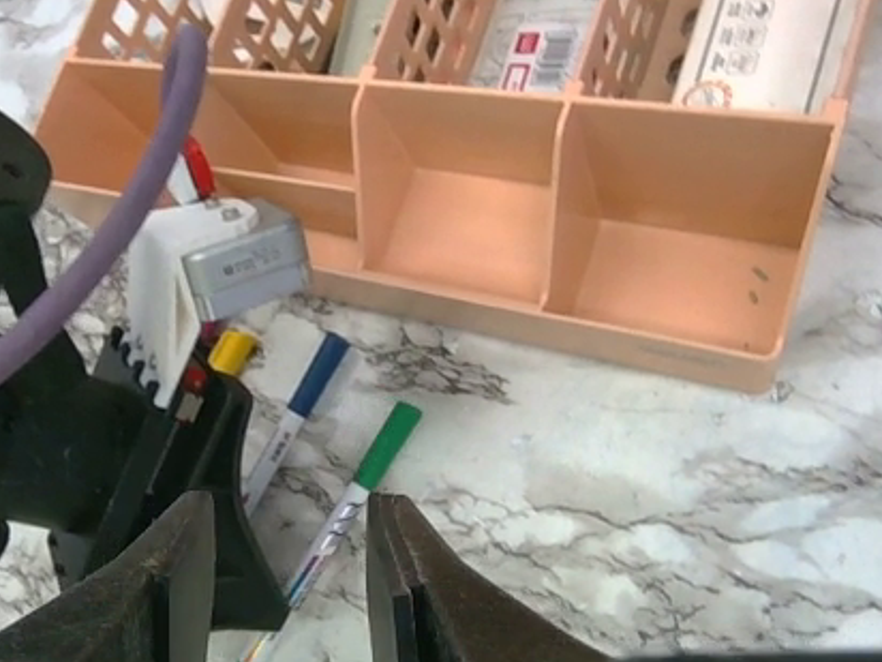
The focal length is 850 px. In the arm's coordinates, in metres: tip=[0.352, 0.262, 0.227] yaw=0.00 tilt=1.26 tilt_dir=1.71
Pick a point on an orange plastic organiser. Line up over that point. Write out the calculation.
Orange plastic organiser: at (671, 251)
Where the gripper would land: (523, 617)
Offset right in the image ≈ 0.075 m
Offset up in the image ≈ 0.141 m
Image right, in the arm's axes = (cos(yaw), sin(yaw)) = (cos(0.00), sin(0.00)) = (1.000, 0.000)
Image up, in the arm's axes = (-sin(yaw), cos(yaw)) = (0.000, 1.000)
Move = offset right × image right + offset up × image up = 0.075 × (1.000, 0.000) + 0.141 × (0.000, 1.000) = (0.075, 0.141) m
Goal = tip + move = (0.352, 0.262) + (0.075, 0.141) = (0.427, 0.403) m
Distance to move = √(0.075² + 0.141²) = 0.160 m
Already lined up (within 0.02 m)? 0.160 ≥ 0.02, so no
